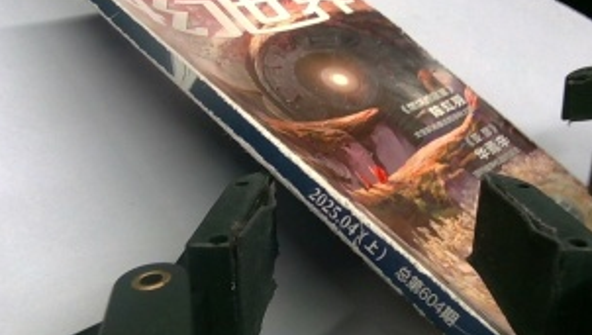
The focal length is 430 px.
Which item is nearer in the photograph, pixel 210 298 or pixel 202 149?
pixel 210 298

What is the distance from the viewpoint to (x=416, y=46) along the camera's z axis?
0.846ft

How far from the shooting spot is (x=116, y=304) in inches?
2.55

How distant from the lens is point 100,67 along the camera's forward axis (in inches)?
8.00

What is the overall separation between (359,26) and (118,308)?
0.234 m

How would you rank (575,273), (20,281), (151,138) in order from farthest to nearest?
(151,138)
(20,281)
(575,273)

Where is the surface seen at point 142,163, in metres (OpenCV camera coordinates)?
(-0.058, -0.001, 0.170)

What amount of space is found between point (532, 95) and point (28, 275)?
0.968ft

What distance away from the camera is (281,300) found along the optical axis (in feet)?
0.462

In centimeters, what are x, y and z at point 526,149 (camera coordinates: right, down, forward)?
(12.1, -0.9, 21.3)

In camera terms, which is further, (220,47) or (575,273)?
(220,47)

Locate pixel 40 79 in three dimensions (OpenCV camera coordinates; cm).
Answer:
(-10.7, -3.7, 19.0)

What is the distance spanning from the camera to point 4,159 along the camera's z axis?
159 mm

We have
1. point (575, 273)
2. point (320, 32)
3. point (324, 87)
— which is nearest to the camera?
point (575, 273)

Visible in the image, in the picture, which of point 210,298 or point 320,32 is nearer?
point 210,298

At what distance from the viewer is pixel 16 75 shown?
18.9 centimetres

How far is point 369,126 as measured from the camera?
20.4cm

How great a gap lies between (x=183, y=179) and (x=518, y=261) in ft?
0.412

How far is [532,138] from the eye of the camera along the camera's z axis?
0.242 meters

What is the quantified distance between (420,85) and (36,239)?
19.1 centimetres

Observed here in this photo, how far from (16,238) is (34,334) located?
3.3 centimetres

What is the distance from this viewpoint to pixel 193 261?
7.3 centimetres

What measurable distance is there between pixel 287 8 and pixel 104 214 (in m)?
0.168
